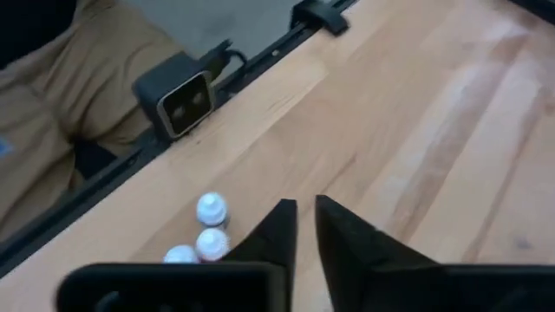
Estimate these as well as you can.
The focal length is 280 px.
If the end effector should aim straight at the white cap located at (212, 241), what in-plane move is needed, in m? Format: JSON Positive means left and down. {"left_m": 0.045, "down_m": 0.038}
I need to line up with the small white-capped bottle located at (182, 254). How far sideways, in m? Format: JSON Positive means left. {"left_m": 0.060}
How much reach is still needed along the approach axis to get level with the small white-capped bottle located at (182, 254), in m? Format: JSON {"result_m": 0.023}
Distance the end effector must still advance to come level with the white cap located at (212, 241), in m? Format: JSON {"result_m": 0.028}
